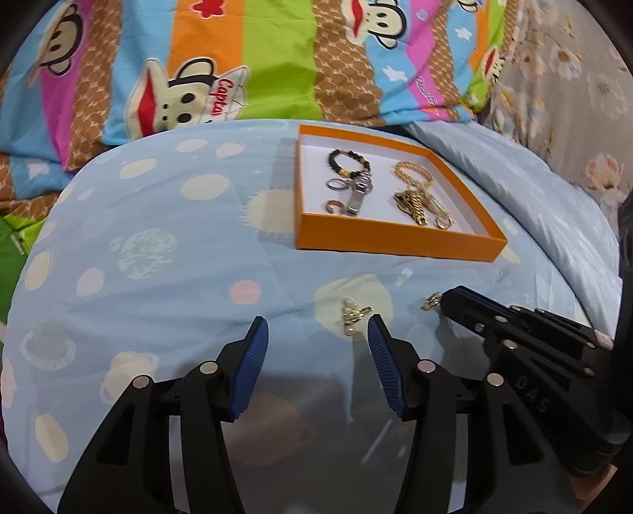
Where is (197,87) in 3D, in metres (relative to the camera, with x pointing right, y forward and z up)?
(-0.193, 0.289, 0.275)

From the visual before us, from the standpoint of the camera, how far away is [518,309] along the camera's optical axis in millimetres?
115

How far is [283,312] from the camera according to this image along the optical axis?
14.0 centimetres

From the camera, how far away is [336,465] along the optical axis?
0.09 m

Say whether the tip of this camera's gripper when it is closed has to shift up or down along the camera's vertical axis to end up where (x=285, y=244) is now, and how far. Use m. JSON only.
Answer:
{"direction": "up", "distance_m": 0.044}

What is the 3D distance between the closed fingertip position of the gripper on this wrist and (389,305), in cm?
5.4

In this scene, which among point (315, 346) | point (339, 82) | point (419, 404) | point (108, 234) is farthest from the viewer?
point (339, 82)

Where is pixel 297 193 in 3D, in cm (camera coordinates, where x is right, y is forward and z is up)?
(-1.5, 19.7, 5.3)

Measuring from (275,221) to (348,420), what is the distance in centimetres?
15.1

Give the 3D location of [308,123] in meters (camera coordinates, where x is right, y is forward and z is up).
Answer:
(-0.013, 0.370, 0.226)

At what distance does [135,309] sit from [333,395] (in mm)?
128

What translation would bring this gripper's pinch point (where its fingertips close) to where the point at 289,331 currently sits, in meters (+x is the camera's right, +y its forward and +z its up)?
(-0.015, 0.002, -0.007)

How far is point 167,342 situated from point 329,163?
0.815 feet

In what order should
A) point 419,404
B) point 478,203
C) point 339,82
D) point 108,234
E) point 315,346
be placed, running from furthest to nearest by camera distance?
point 339,82
point 478,203
point 108,234
point 315,346
point 419,404

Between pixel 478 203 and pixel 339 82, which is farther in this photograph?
pixel 339 82

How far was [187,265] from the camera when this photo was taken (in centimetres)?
15.0

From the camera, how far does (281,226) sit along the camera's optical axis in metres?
0.19

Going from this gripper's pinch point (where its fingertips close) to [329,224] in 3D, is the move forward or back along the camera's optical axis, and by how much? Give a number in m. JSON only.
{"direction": "forward", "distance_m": 0.030}

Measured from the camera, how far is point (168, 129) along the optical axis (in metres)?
0.30

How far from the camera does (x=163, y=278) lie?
0.455 ft

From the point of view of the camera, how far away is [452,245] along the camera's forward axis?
18.3 cm

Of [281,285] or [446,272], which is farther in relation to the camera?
[446,272]

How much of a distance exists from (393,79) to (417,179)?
0.32 meters

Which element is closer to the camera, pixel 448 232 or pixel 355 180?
pixel 448 232

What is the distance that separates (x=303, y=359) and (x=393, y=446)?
71 millimetres

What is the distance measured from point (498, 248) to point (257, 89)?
0.43 meters

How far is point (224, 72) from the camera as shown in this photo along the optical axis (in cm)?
29.9
